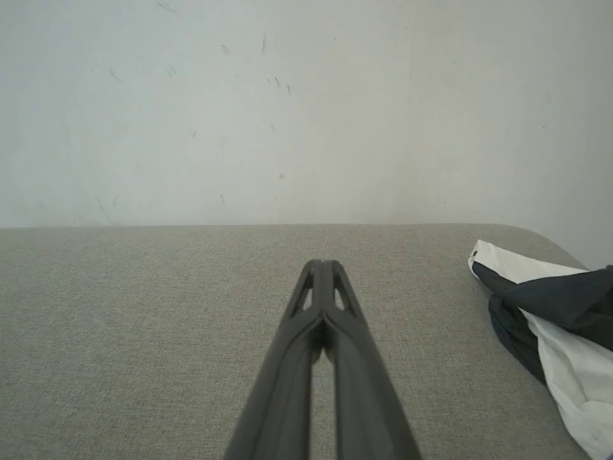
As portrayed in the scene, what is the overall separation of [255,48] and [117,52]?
0.762 feet

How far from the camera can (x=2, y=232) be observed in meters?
0.537

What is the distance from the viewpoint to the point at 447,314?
296mm

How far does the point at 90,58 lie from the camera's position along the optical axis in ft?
1.751

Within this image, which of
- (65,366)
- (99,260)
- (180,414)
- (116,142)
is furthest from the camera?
(116,142)

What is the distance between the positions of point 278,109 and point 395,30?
0.224 meters

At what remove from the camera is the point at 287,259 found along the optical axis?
0.390 m

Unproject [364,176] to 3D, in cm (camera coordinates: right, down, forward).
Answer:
(11.0, -10.2, 59.4)

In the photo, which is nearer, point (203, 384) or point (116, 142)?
point (203, 384)

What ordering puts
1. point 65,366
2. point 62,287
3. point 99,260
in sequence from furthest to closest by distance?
point 99,260, point 62,287, point 65,366

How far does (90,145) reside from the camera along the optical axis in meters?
0.612

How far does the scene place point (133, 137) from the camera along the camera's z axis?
59.6 cm

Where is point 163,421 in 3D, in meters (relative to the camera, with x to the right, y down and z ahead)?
(-0.098, 0.132, 0.219)

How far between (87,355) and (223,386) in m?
0.124

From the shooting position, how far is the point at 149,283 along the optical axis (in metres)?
0.351

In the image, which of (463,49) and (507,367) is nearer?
(507,367)

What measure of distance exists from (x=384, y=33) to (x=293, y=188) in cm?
30.3

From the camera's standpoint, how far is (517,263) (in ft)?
1.044

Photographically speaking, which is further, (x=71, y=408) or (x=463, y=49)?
(x=463, y=49)

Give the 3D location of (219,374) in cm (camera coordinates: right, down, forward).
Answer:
(-6.7, 11.2, 24.6)

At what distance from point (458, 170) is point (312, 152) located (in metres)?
0.275

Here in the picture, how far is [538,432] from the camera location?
20.0 cm

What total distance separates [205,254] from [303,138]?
0.928 feet
